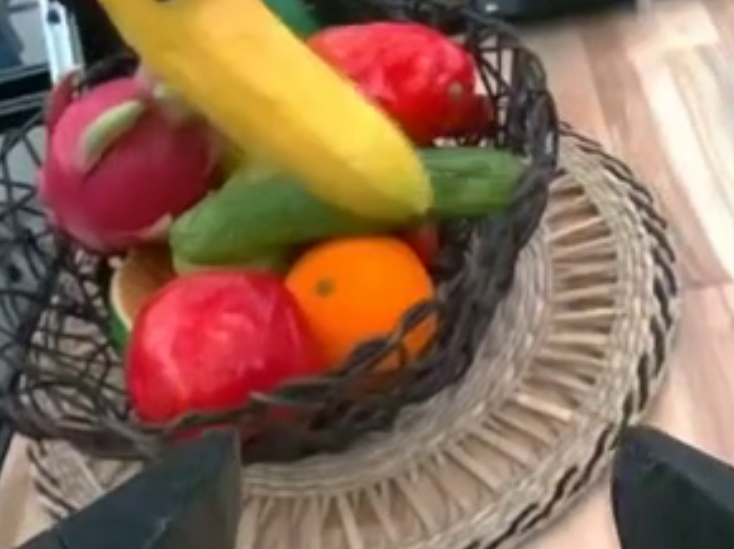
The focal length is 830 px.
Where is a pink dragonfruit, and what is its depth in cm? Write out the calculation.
Pixel: (122, 163)
Edges: (100, 85), (151, 236)
Span in pixels = √((151 − 100)² + (236 − 85)²) = 159 px
Physical span ≈ 8.0 cm
Depth = focal length × physical span / span in pixels = 830 × 8.0 / 159 = 41.8 cm
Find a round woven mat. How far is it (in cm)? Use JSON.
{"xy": [550, 411], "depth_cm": 39.6}
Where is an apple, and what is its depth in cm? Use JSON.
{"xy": [211, 345], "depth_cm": 32.5}
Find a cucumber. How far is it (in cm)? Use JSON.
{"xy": [322, 206], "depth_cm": 35.7}
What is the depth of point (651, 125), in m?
0.52
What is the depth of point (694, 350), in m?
0.40
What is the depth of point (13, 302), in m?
0.45
